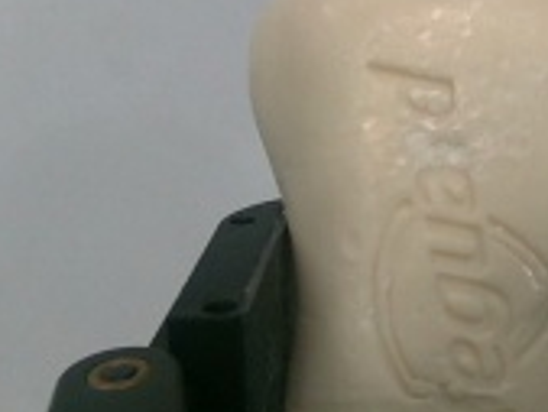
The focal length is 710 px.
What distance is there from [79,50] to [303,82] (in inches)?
4.67

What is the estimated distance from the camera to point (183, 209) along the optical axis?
0.185 meters

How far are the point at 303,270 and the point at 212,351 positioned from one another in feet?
0.073

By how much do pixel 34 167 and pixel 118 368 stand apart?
0.123 meters

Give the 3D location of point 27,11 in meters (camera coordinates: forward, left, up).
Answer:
(0.200, 0.062, 0.049)

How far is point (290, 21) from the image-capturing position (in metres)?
0.095

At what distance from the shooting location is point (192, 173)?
0.612 ft

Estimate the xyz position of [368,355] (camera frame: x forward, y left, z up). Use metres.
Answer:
(0.088, -0.012, -0.019)

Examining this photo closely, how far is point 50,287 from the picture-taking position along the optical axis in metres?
0.184

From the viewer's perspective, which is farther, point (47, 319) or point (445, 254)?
point (47, 319)

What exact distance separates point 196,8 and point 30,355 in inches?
3.85

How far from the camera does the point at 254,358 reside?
8.1 centimetres

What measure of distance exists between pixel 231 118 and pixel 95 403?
12.4 centimetres

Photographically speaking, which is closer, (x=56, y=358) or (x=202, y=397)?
(x=202, y=397)

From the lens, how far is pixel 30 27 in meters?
0.199

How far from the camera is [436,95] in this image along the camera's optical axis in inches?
3.47

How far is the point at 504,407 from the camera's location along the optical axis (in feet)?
0.276

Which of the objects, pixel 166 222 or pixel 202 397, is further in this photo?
pixel 166 222

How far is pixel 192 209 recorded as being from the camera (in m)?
0.185

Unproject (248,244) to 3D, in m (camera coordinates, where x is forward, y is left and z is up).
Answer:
(0.095, 0.003, -0.005)
